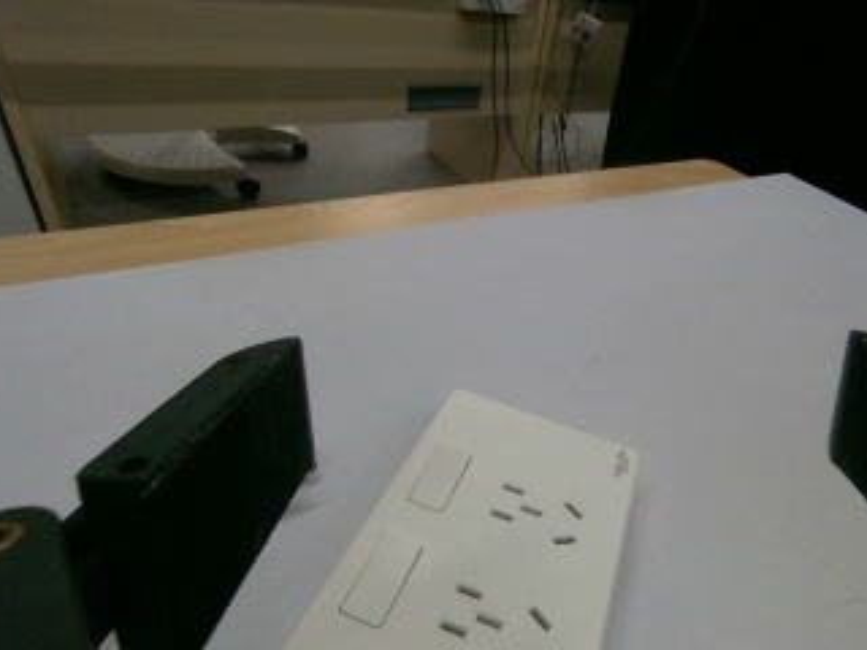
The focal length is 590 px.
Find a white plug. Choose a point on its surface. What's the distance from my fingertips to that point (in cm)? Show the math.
Where the fingertips would meet: pixel (563, 358), depth ~ 11.2 cm
White plug: pixel (478, 561), depth ~ 19.1 cm
Ahead = object depth - fingertip depth = 19.1 - 11.2 = 7.9 cm
Right of the fingertips ~ -2.0 cm
Down from the fingertips ~ 7.1 cm
Distance = sqrt(ahead**2 + right**2 + down**2) = sqrt(7.9**2 + (-2.0)**2 + 7.1**2) = 10.8 cm
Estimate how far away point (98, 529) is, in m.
0.059
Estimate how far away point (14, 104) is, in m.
1.051
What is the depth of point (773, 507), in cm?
25.9
